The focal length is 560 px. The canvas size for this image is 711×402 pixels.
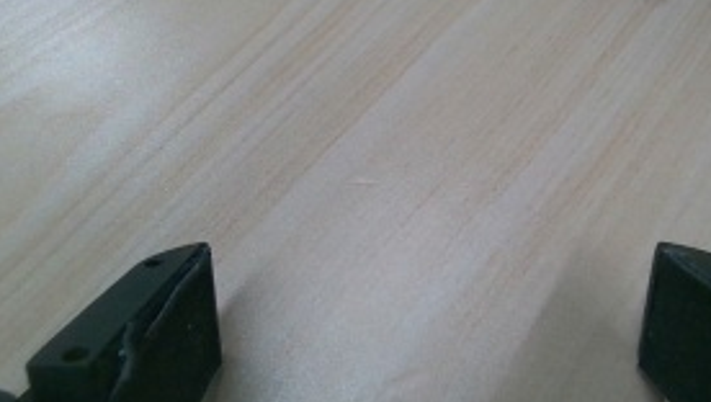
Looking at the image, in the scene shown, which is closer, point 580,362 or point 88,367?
point 88,367

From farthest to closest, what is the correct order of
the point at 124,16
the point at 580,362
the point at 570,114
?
the point at 124,16
the point at 570,114
the point at 580,362

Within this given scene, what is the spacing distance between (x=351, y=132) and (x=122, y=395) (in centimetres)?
8.5

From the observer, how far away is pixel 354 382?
0.336 feet

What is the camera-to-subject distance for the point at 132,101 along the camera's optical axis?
0.14 metres

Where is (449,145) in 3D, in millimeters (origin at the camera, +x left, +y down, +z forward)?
(-22, -13, 131)

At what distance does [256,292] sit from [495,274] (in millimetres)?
49

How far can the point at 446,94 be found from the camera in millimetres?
140

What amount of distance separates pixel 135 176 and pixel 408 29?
0.08m

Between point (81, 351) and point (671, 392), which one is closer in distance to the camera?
point (81, 351)

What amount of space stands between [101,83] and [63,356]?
10.0 cm

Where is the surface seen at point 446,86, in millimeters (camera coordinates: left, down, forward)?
(-23, -28, 141)

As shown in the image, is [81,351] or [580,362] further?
[580,362]

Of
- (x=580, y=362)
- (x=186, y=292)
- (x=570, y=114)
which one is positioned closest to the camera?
(x=186, y=292)

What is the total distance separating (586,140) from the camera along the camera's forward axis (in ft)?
0.43

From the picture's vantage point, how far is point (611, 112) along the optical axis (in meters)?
0.14

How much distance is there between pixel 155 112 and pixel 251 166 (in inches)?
1.16

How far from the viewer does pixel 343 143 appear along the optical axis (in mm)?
132

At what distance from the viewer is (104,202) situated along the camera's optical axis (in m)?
0.12

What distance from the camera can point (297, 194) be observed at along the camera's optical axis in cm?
12.5

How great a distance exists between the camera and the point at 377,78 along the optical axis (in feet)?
0.47

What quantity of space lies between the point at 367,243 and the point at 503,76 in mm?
59

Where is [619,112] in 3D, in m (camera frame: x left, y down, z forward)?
(-0.065, -0.022, 0.135)
